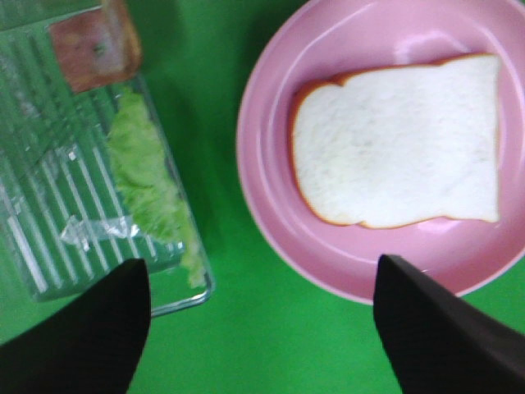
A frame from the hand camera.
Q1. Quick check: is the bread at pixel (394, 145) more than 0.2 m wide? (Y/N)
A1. N

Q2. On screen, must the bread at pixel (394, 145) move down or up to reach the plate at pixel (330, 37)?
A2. Up

